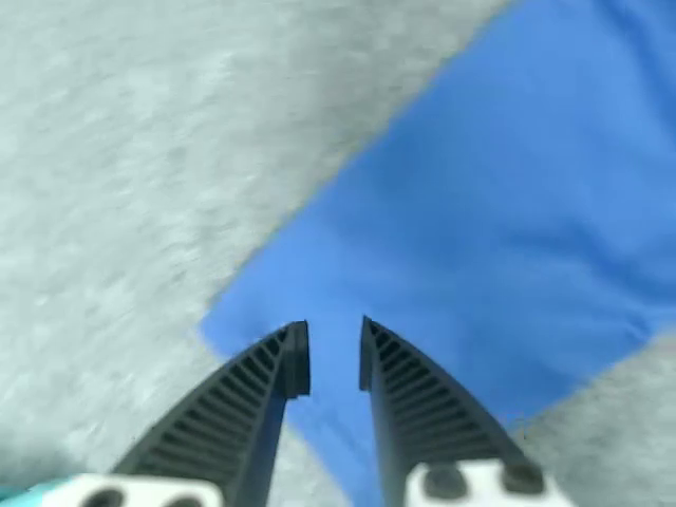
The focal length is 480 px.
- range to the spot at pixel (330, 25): 23.9 centimetres
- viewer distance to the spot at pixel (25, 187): 27.8 centimetres
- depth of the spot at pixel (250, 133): 25.0 centimetres
